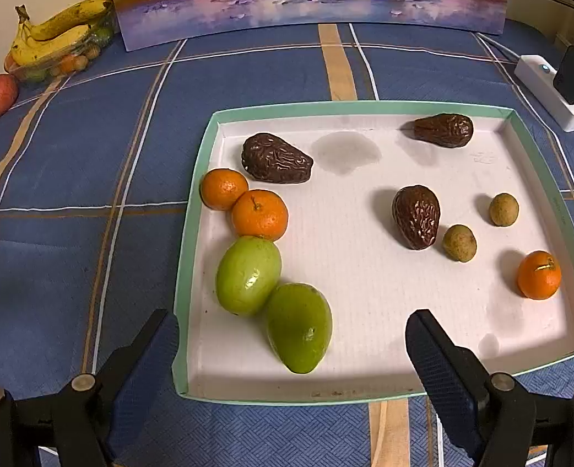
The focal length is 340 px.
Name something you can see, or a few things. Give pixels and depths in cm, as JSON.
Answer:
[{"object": "power strip", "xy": [553, 93], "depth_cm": 28.0}]

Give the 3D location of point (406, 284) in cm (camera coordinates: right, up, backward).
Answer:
(8.1, -3.5, -21.8)

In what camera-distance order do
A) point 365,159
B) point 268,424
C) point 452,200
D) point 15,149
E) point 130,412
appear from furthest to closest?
point 15,149
point 365,159
point 452,200
point 268,424
point 130,412

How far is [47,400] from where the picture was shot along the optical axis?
0.202ft

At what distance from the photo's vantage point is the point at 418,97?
0.999ft

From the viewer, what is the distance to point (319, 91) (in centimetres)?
31.6

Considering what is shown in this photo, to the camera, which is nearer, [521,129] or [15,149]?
[521,129]

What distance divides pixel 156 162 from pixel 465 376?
297 millimetres

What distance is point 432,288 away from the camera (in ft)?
0.701

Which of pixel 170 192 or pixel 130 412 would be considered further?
pixel 170 192

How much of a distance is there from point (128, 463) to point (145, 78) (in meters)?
0.407

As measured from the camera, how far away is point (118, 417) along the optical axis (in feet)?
0.207

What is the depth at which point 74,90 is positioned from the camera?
0.384 m

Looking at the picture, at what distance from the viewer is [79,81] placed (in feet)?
1.300

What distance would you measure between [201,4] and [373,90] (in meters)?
0.274

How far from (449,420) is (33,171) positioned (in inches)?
17.09

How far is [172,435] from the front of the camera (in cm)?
18.0

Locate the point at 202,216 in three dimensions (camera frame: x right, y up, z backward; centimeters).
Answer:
(-6.3, 1.2, -24.5)
